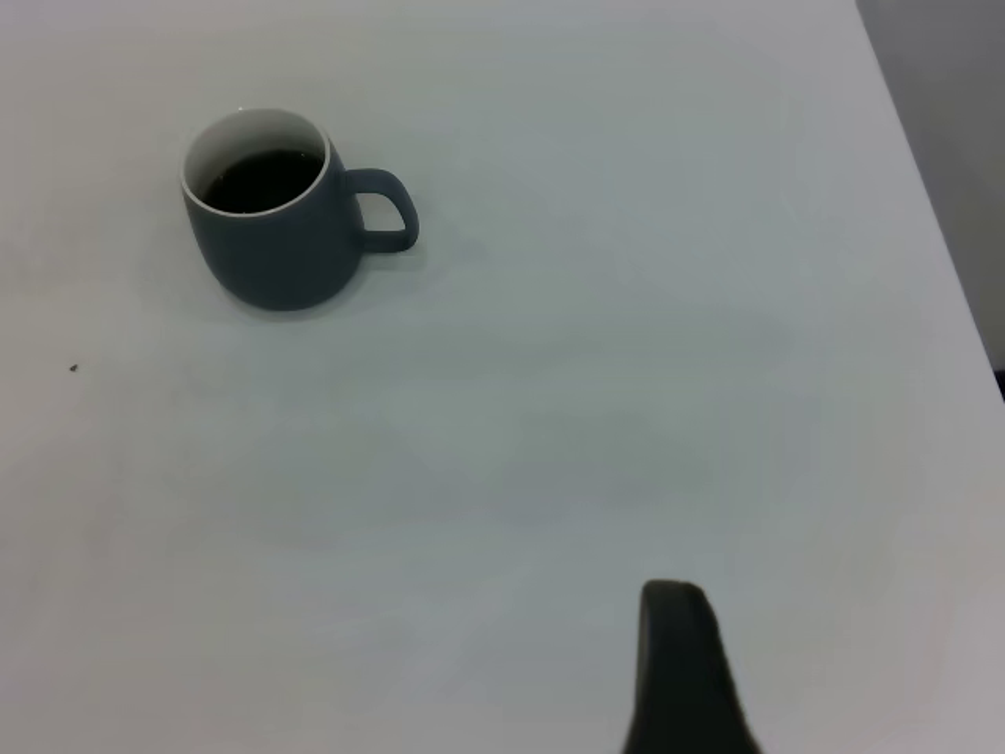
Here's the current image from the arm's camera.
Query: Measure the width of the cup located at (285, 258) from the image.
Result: about 3.8 inches
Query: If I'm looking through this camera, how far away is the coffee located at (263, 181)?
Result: about 23.0 inches
